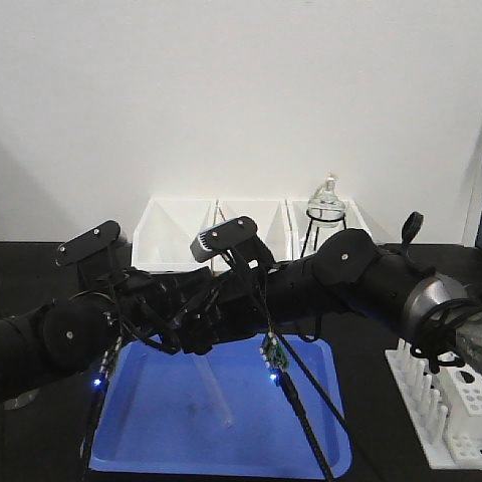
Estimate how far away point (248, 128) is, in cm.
107.5
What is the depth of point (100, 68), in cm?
103.2
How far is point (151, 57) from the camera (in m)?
1.02
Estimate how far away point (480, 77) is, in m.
1.03
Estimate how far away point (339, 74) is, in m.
1.03
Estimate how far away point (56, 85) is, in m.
1.05
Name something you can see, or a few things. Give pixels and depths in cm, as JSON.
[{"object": "clear glass test tube", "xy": [23, 323], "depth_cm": 34.7}, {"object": "glass flask", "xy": [327, 206], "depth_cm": 101.4}]
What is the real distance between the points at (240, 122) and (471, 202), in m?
0.56
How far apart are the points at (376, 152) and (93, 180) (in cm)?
63.7
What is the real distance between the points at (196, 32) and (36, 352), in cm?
82.4
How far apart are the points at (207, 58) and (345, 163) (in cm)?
37.3
